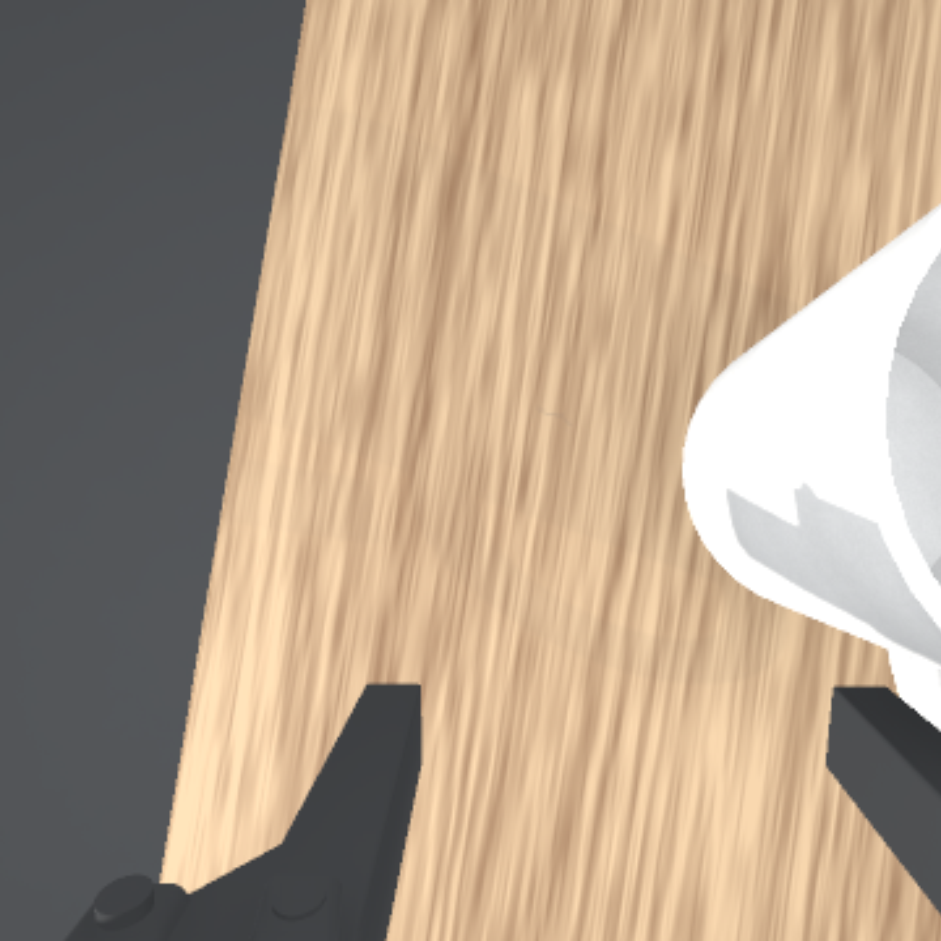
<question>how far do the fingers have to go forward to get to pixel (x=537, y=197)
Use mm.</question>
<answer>100 mm.</answer>
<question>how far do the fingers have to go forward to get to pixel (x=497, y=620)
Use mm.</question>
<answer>75 mm.</answer>
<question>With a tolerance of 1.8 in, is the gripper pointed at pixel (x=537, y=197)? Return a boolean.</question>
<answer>False</answer>
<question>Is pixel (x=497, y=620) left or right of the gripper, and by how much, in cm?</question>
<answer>Left by 2.0 cm.</answer>
